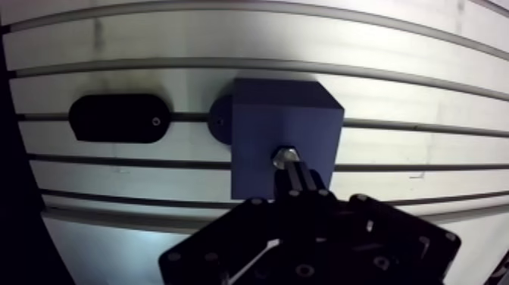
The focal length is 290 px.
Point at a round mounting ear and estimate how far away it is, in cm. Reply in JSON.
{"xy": [219, 123], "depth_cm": 25.2}
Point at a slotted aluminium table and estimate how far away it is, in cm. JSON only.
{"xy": [424, 98], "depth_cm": 25.1}
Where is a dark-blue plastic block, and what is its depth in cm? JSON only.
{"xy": [257, 121], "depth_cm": 18.7}
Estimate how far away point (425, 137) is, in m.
0.27
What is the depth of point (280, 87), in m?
0.22
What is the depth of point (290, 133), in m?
0.19
